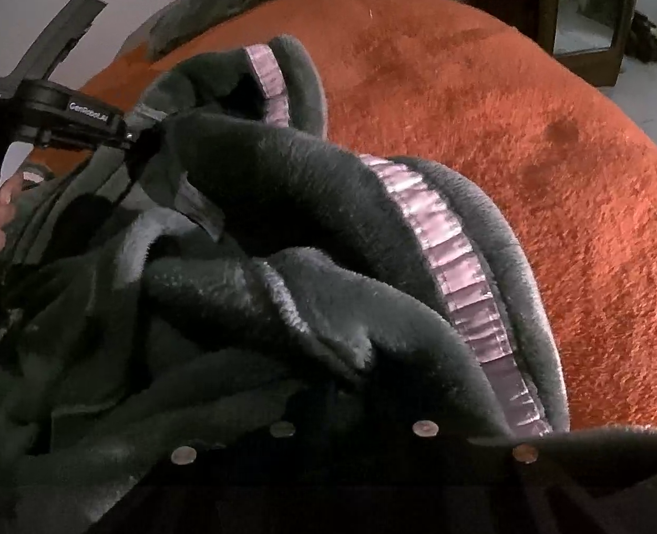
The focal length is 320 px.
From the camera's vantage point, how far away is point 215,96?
0.691 feet

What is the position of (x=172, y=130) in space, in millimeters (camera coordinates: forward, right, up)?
(181, -104, 90)

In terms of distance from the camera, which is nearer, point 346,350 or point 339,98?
point 346,350

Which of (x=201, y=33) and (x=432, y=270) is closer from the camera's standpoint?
(x=432, y=270)

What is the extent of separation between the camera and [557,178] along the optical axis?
0.537 ft

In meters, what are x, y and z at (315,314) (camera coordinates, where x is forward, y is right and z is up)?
(0.107, -0.004, -0.016)

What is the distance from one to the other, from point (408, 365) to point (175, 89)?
0.855 ft

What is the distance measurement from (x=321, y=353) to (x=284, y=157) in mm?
84

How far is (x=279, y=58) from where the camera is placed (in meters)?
0.194

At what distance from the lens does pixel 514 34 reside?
24.3 centimetres

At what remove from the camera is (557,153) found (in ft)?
0.558

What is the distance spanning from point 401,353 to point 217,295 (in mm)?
66

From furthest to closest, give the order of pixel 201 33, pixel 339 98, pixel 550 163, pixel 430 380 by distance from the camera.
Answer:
pixel 201 33 → pixel 339 98 → pixel 550 163 → pixel 430 380

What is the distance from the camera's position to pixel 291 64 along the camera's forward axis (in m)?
0.195

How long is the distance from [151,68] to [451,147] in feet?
1.919

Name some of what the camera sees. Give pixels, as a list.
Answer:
- orange plush bed (591, 190)
- dark grey fleece garment (302, 221)

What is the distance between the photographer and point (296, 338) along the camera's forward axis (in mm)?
105

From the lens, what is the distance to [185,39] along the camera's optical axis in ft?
1.491
